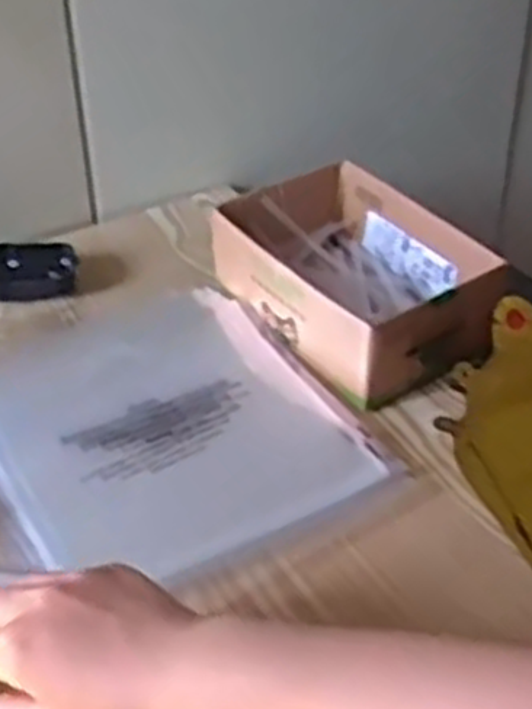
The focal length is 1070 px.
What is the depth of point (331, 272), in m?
0.713
